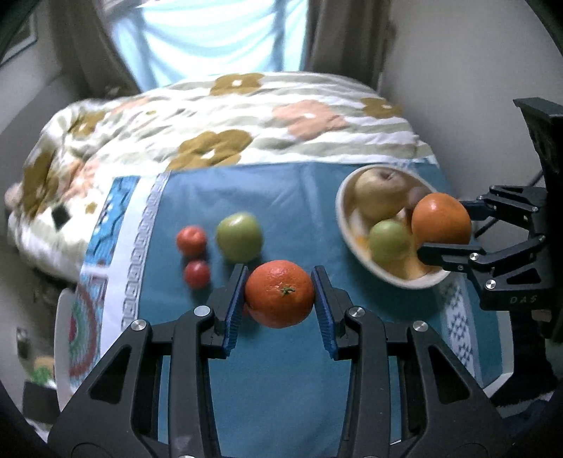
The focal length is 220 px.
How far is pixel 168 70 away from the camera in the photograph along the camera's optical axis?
1.10 meters

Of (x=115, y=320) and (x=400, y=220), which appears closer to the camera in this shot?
(x=115, y=320)

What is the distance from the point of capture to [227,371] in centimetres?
17.7

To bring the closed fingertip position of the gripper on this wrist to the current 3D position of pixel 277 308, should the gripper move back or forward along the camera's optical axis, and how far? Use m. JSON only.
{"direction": "back", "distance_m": 0.041}

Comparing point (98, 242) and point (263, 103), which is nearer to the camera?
point (98, 242)

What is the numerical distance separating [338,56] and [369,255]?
1.35 metres

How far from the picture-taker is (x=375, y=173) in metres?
0.26

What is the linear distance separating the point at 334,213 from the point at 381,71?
1336mm

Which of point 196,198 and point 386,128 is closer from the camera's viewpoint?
point 196,198

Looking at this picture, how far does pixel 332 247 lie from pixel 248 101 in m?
0.79

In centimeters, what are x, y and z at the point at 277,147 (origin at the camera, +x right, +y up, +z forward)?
(-1.3, 21.6, 66.8)

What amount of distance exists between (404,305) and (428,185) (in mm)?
197

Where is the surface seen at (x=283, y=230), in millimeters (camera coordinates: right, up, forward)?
(2, -20, 279)

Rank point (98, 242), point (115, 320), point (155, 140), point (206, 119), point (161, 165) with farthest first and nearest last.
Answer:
point (206, 119) → point (155, 140) → point (161, 165) → point (98, 242) → point (115, 320)

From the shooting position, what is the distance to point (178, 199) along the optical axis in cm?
30.3

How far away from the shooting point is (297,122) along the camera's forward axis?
73.7 cm

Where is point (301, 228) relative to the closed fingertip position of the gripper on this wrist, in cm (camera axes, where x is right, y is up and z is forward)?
(2.6, 1.7, 15.1)

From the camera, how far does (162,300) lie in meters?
0.22

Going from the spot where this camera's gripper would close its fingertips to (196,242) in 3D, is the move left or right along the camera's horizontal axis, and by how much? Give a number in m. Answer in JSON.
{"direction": "left", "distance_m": 0.098}

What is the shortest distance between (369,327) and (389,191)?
0.21 m

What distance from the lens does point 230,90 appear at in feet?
2.94

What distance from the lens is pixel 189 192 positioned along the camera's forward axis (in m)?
0.31

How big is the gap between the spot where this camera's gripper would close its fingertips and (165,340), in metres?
0.08

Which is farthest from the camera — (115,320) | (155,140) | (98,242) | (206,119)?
(206,119)

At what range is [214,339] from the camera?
64mm

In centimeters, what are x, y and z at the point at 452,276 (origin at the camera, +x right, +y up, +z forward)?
(25.6, -9.2, 24.0)

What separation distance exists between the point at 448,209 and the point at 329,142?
0.62 meters
